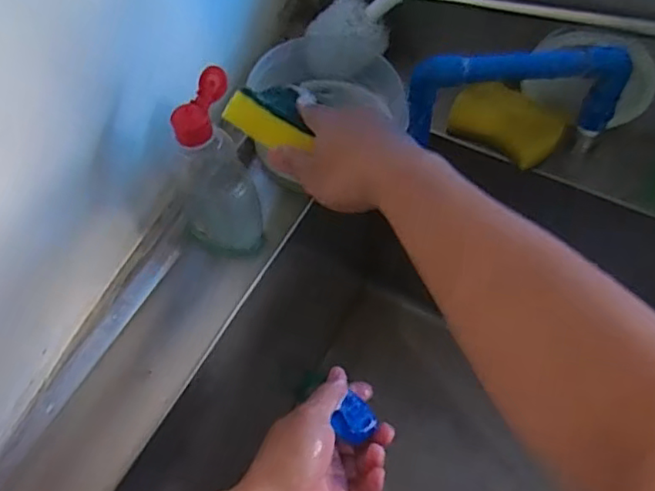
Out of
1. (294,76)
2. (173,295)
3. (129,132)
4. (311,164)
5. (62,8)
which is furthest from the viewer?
(294,76)

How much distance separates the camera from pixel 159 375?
488 millimetres

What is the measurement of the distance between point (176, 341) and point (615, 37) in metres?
0.453

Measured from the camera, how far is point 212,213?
0.526m

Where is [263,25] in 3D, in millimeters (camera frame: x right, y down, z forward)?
(-65, -226, 624)

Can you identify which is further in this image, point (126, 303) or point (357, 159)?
point (126, 303)

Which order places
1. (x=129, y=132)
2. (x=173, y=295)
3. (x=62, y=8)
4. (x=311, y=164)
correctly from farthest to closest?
(x=173, y=295)
(x=129, y=132)
(x=311, y=164)
(x=62, y=8)

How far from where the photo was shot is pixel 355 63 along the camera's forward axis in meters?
0.608

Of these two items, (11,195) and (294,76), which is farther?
(294,76)

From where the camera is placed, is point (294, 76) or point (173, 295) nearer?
point (173, 295)

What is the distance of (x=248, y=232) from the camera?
53.7 centimetres

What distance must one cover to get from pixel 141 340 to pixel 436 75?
0.328 metres

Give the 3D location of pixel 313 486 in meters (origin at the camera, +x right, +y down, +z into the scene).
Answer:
(-0.009, 0.159, 0.401)

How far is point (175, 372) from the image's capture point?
19.27 inches

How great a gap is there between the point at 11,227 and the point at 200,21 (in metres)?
0.230

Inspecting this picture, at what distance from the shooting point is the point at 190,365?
0.495 meters

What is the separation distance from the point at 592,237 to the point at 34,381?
2.330 ft

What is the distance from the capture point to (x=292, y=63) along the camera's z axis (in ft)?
1.920

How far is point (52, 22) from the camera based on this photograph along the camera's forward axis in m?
0.371

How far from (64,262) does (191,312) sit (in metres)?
0.113

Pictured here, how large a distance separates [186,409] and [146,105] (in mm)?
249

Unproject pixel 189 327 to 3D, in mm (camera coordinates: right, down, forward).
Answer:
(-116, 69, 513)

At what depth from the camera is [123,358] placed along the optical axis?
498 mm
